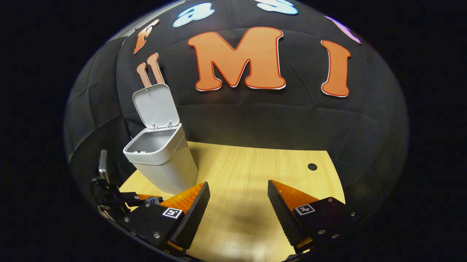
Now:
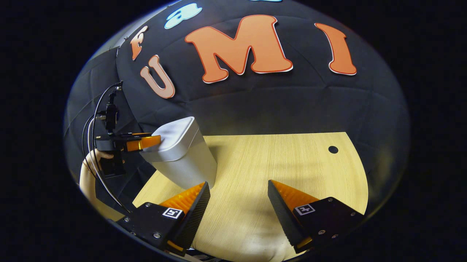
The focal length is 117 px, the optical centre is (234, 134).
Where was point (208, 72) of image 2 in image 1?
[202, 79]
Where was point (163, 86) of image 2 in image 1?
[155, 86]
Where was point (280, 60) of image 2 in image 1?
[274, 78]
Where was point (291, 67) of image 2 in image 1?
[283, 86]
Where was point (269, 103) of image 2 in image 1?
[256, 117]
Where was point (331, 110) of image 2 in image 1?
[316, 129]
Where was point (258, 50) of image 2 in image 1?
[255, 64]
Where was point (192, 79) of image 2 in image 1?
[185, 84]
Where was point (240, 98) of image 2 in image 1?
[228, 109]
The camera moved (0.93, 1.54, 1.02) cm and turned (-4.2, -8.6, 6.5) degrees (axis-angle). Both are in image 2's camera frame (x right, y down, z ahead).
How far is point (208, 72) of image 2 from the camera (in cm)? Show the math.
Same point in image 1: (202, 79)
Lens distortion: too large to triangulate
Depth ≈ 40.3 cm
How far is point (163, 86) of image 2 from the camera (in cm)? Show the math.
Same point in image 1: (155, 86)
Lens distortion: too large to triangulate
Depth ≈ 52.1 cm
